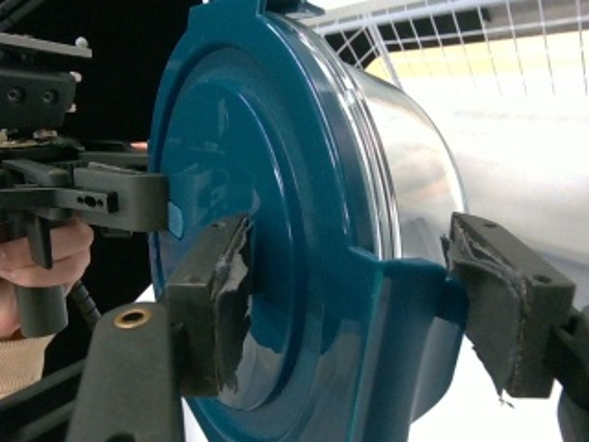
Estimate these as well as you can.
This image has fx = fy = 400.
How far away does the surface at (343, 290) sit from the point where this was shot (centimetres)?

7.6 centimetres

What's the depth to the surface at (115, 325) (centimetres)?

6.5 centimetres

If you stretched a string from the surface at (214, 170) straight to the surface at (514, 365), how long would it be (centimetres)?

9.8 centimetres

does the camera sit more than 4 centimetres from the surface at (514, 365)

yes

